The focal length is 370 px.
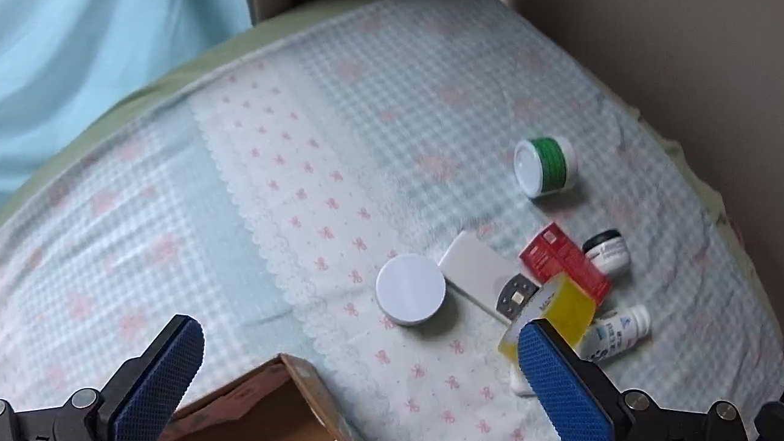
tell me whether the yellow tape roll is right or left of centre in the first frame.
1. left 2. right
2

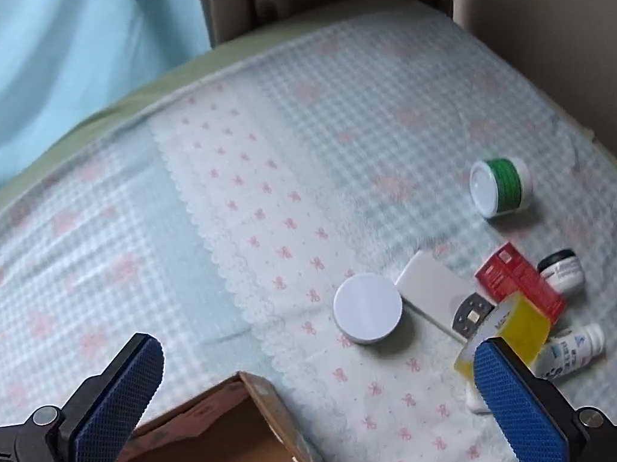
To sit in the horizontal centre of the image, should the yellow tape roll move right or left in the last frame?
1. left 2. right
1

